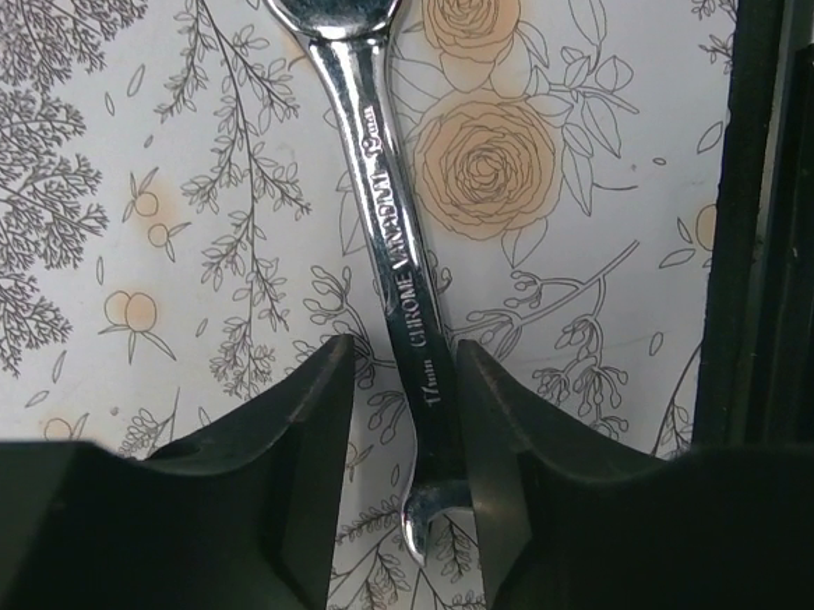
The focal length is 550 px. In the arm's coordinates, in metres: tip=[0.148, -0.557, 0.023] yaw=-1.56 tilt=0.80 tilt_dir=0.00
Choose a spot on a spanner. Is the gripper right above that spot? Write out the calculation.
Spanner: pixel (338, 20)
Going straight down, the gripper lands at: (404, 349)
Offset right in the image ≈ -0.017 m
Offset up in the image ≈ 0.087 m
Image right, in the arm's axes = (cos(yaw), sin(yaw)) = (cos(-1.56), sin(-1.56)) = (0.011, -1.000)
Image up, in the arm's axes = (-sin(yaw), cos(yaw)) = (1.000, 0.011)
Move = offset right × image right + offset up × image up = -0.017 × (0.011, -1.000) + 0.087 × (1.000, 0.011) = (0.087, 0.018) m
Target = tip + move = (0.148, -0.557) + (0.087, 0.018) = (0.235, -0.539) m
Length of the move = √(0.087² + 0.018²) = 0.089 m
Lined up (within 0.02 m)? 0.089 ≥ 0.02, so no
